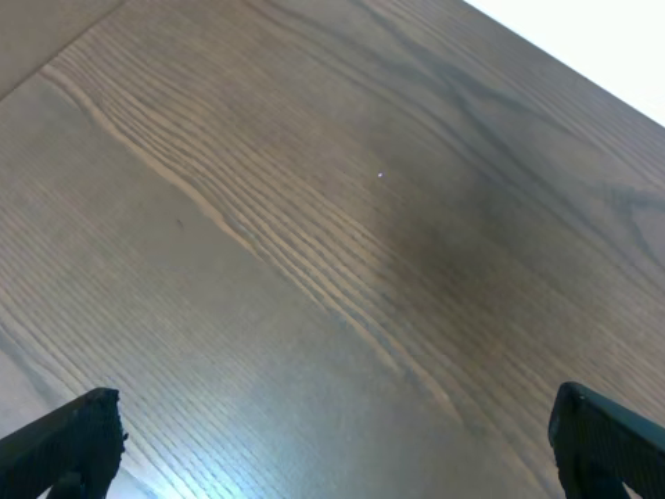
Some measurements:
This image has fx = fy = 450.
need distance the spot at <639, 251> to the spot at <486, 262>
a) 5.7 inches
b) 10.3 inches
a
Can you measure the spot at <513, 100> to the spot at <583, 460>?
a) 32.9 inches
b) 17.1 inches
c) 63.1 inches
b
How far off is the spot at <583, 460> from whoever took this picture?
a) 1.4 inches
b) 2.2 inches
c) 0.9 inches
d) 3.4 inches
d
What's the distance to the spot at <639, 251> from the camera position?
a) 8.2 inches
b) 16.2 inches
b
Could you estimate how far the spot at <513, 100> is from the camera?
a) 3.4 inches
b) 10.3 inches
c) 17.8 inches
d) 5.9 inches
c
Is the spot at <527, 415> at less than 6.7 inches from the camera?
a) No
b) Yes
a
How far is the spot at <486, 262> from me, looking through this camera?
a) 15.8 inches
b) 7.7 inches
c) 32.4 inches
a
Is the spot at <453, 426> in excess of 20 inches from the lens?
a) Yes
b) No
b
